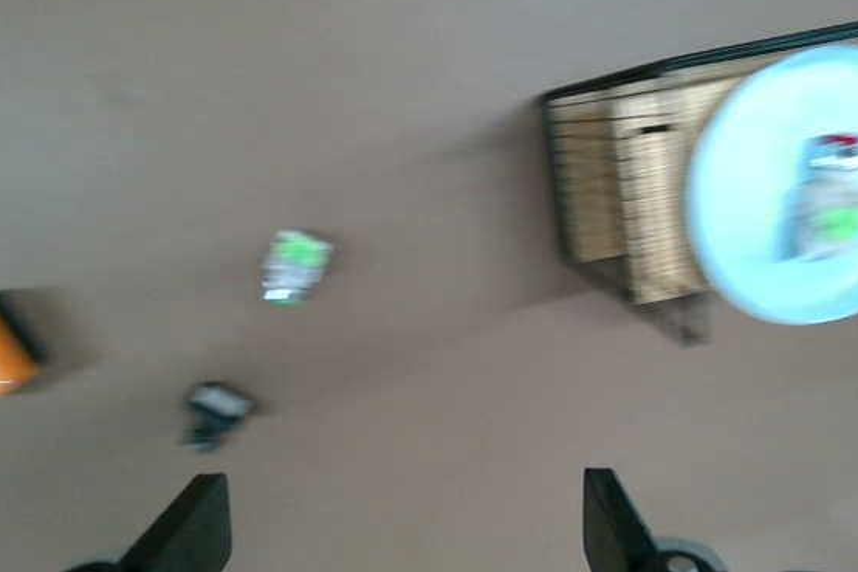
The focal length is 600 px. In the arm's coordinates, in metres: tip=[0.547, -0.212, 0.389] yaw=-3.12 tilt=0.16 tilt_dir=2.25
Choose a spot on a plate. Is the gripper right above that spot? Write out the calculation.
Plate: pixel (745, 228)
Where the gripper would land: (393, 234)
Gap right in the picture: about 0.236 m
Gap up in the picture: about 0.025 m
Picture right, in the arm's axes = (cos(yaw), sin(yaw)) = (cos(-3.12), sin(-3.12)) = (-1.000, -0.022)
Picture up, in the arm's axes = (-sin(yaw), cos(yaw)) = (0.022, -1.000)
Move = gap right * picture right + gap up * picture up = 0.236 * (-1.000, -0.022) + 0.025 * (0.022, -1.000) = (-0.235, -0.030) m
Target = tip + move = (0.547, -0.212) + (-0.235, -0.030) = (0.312, -0.242) m
Length of the move = sqrt((-0.235)^2 + (-0.030)^2) = 0.237 m
Lined up (within 0.02 m)? 0.237 >= 0.02, so no
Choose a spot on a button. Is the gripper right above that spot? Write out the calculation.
Button: pixel (829, 194)
Where the gripper would land: (393, 234)
Gap right in the picture: about 0.291 m
Gap up in the picture: about 0.047 m
Picture right, in the arm's axes = (cos(yaw), sin(yaw)) = (cos(-3.12), sin(-3.12)) = (-1.000, -0.022)
Picture up, in the arm's axes = (-sin(yaw), cos(yaw)) = (0.022, -1.000)
Move = gap right * picture right + gap up * picture up = 0.291 * (-1.000, -0.022) + 0.047 * (0.022, -1.000) = (-0.290, -0.053) m
Target = tip + move = (0.547, -0.212) + (-0.290, -0.053) = (0.257, -0.265) m
Length of the move = sqrt((-0.290)^2 + (-0.053)^2) = 0.295 m
Lined up (within 0.02 m)? 0.295 >= 0.02, so no
